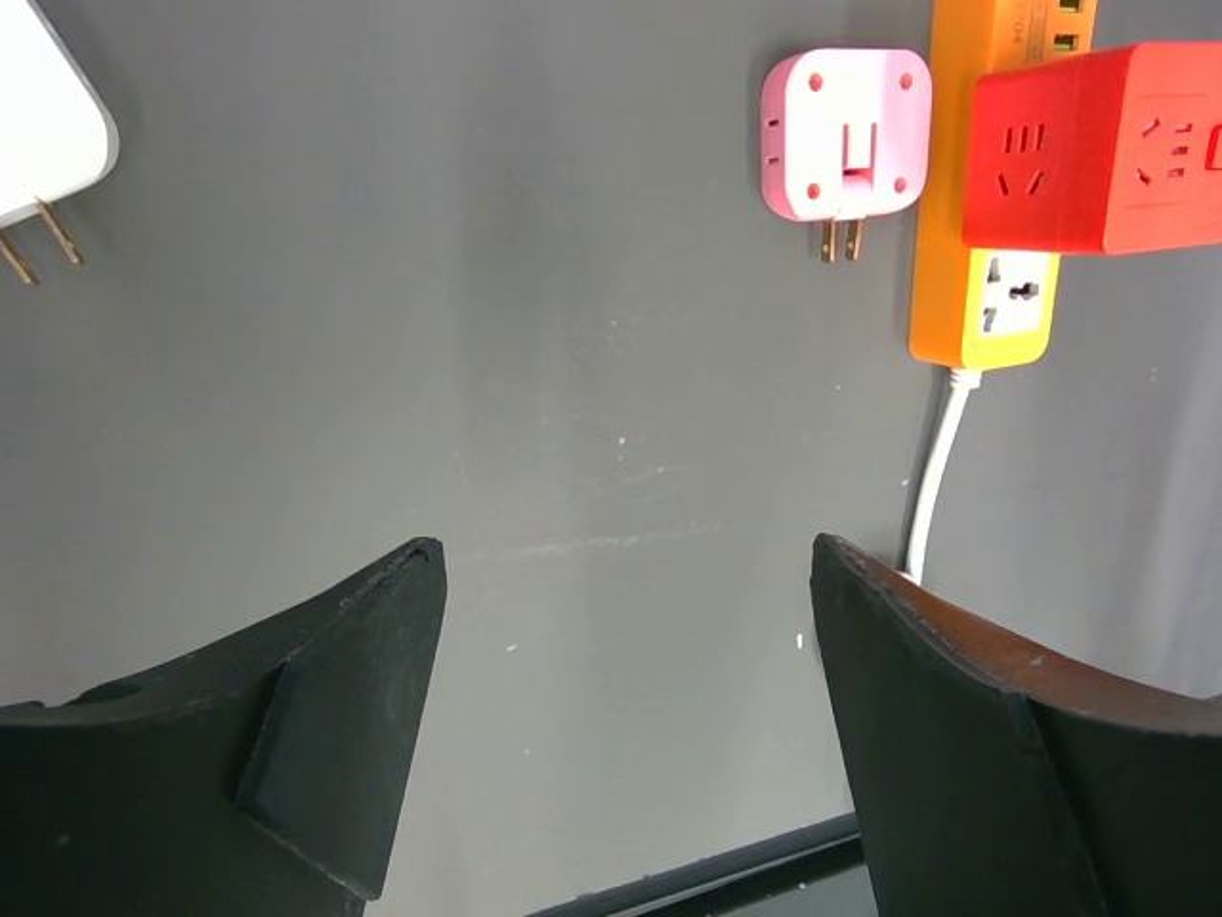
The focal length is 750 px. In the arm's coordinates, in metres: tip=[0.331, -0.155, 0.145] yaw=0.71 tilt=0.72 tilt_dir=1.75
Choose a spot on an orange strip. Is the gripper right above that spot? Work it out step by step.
Orange strip: at (984, 308)
Where the gripper would land: (482, 426)
Gap right in the image ~ 0.197 m
Gap up in the image ~ 0.036 m
Image right, in the arm's axes = (cos(yaw), sin(yaw)) = (cos(0.71), sin(0.71)) = (0.758, 0.652)
Image up, in the arm's axes = (-sin(yaw), cos(yaw)) = (-0.652, 0.758)
Move = gap right * image right + gap up * image up = 0.197 * (0.758, 0.652) + 0.036 * (-0.652, 0.758) = (0.126, 0.156) m
New position = tip + move = (0.331, -0.155) + (0.126, 0.156) = (0.457, 0.001) m
Distance to move = sqrt(0.126**2 + 0.156**2) = 0.201 m
Lined up (within 0.02 m)? 0.201 >= 0.02, so no
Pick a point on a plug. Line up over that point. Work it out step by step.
Plug: at (1098, 125)
Where the gripper would land: (482, 426)
Gap right in the image ~ 0.172 m
Gap up in the image ~ 0.095 m
Image right, in the arm's axes = (cos(yaw), sin(yaw)) = (cos(0.71), sin(0.71)) = (0.758, 0.652)
Image up, in the arm's axes = (-sin(yaw), cos(yaw)) = (-0.652, 0.758)
Move = gap right * image right + gap up * image up = 0.172 * (0.758, 0.652) + 0.095 * (-0.652, 0.758) = (0.068, 0.184) m
New position = tip + move = (0.331, -0.155) + (0.068, 0.184) = (0.399, 0.029) m
Distance to move = sqrt(0.068**2 + 0.184**2) = 0.196 m
Lined up to begin with (within 0.02 m)? 0.196 >= 0.02, so no
